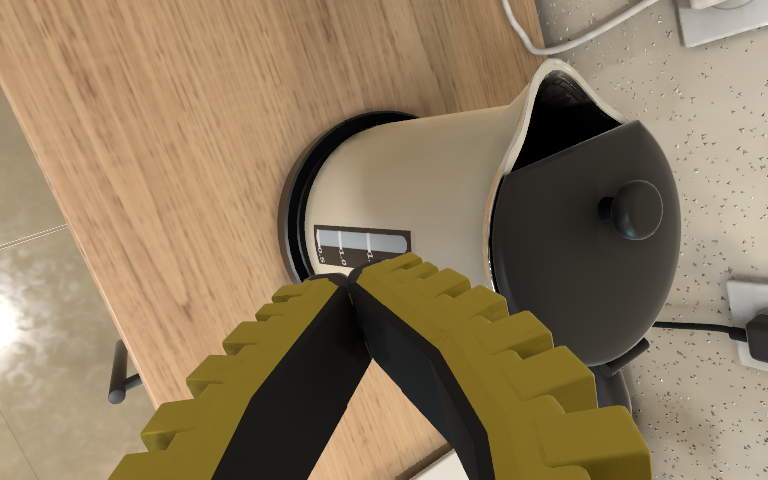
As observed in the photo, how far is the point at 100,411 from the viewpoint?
1.031m

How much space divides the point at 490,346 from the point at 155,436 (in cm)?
6.3

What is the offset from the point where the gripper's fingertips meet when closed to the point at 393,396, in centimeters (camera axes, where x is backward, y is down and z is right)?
(-28.8, 11.5, 1.5)

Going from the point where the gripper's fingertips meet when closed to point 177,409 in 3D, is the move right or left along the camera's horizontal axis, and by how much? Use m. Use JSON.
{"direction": "left", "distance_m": 0.033}

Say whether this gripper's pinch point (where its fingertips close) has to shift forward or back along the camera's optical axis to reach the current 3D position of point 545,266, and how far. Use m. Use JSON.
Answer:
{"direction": "forward", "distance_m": 0.060}

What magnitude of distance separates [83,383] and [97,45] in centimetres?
92.9

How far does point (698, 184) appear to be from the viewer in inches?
16.44

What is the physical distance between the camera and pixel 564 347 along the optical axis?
0.082 m

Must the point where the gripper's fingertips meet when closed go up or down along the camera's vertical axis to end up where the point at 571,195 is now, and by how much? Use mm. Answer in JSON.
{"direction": "up", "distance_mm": 40}

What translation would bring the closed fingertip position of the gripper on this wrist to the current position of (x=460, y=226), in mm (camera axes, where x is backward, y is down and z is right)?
(-73, -27, 40)

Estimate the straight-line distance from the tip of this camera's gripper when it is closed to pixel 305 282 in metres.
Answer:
0.019

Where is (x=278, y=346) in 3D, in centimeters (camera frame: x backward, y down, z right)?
(-10.8, 2.3, -2.3)

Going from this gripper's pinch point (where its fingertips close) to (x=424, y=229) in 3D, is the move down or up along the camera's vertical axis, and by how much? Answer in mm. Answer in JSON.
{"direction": "up", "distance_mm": 26}

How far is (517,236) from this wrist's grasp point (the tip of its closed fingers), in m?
0.084

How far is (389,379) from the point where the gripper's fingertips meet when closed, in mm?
302

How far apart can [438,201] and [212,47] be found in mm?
222

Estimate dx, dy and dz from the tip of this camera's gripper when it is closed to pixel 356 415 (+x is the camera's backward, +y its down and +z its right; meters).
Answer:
(-0.272, 0.126, -0.016)

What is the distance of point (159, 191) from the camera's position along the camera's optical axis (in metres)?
0.334

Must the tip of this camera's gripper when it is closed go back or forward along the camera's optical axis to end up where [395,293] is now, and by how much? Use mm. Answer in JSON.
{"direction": "back", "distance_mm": 25}

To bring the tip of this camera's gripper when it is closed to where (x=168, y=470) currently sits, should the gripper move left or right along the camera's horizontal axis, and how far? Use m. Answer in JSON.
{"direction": "left", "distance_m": 0.029}
